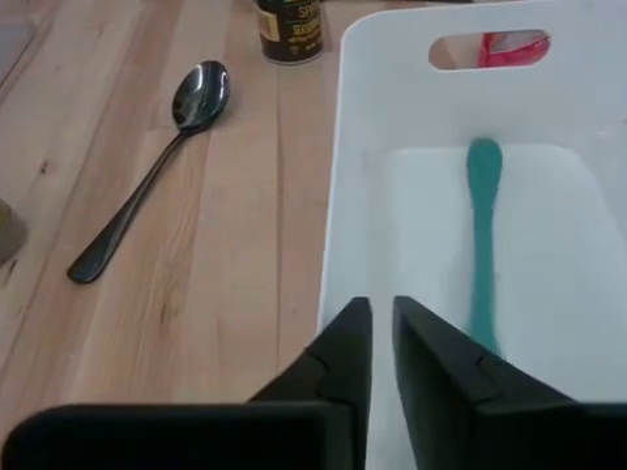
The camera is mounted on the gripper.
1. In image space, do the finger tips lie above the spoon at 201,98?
no
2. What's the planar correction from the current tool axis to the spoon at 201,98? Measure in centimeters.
left: 10.6cm, up: 4.8cm
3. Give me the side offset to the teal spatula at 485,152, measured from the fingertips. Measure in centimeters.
right: 7.0cm
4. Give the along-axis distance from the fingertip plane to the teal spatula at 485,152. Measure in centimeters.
approximately 15.5cm
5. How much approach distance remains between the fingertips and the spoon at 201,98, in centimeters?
approximately 19.2cm
